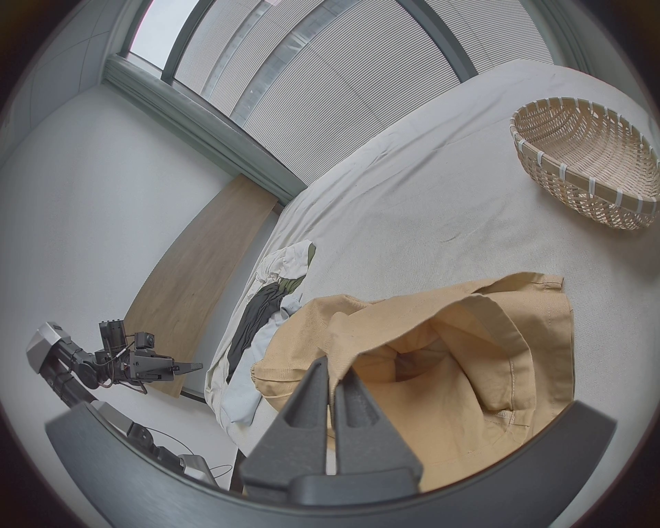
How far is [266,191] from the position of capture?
1374 mm

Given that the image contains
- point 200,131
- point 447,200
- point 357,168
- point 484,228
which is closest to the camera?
point 484,228

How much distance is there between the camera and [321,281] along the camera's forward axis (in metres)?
0.446

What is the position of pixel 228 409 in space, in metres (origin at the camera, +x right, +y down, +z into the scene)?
(-0.254, 0.365, 0.334)

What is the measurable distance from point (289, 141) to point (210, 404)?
1.619 m

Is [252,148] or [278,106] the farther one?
[252,148]

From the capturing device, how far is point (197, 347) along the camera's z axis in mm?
710

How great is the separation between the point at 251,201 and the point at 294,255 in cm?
90.9

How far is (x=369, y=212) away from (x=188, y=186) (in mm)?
1289

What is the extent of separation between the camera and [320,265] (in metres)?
0.492

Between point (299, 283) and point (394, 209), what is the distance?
337 mm

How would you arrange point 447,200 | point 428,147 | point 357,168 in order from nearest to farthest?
point 447,200, point 428,147, point 357,168

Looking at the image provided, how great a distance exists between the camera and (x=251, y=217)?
119.8 centimetres

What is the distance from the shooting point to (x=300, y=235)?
28.63 inches

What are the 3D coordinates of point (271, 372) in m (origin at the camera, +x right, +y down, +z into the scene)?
(-0.076, 0.143, 0.208)

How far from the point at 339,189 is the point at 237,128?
1079mm

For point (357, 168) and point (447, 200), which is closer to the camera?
point (447, 200)

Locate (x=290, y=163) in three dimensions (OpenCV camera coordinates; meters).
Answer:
(-0.298, -0.779, 1.253)

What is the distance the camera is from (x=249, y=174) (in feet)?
4.032

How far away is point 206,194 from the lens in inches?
42.51

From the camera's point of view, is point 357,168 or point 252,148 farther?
point 252,148

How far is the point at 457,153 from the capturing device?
0.317 m

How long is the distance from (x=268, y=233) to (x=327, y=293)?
1077 mm
